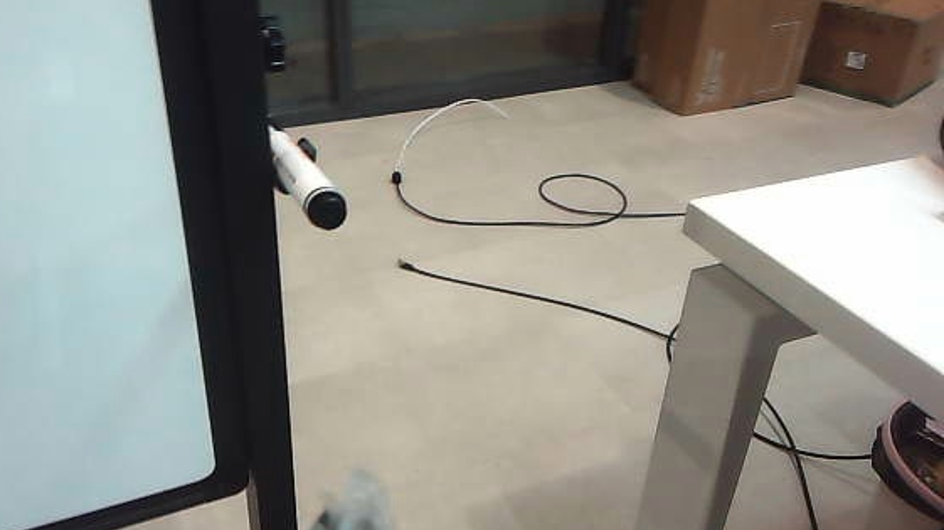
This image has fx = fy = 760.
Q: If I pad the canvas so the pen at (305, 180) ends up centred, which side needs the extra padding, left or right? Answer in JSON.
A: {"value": "left"}
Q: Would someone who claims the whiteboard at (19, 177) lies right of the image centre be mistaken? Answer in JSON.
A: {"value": "yes"}
